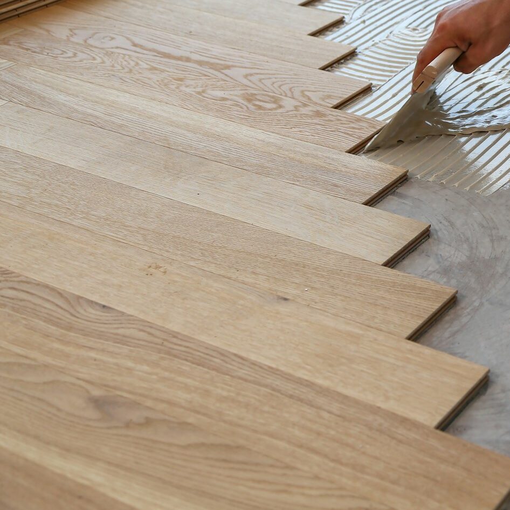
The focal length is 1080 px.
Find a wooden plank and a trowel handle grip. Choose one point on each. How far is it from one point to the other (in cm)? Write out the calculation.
Wooden plank: at (194, 55), depth ~ 182.2 cm
Trowel handle grip: at (436, 69), depth ~ 153.6 cm
Difference across the image ~ 36.6 cm
Depth difference = 182.2 - 153.6 = 28.6 cm
Straight-line distance = sqrt(difference across the image**2 + depth difference**2) = sqrt(36.6**2 + 28.6**2) = 46.4 cm
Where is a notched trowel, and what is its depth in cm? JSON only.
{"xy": [415, 99], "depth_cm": 159.5}
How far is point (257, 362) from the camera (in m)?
1.217
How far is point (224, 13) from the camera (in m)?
2.004
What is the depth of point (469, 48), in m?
1.595
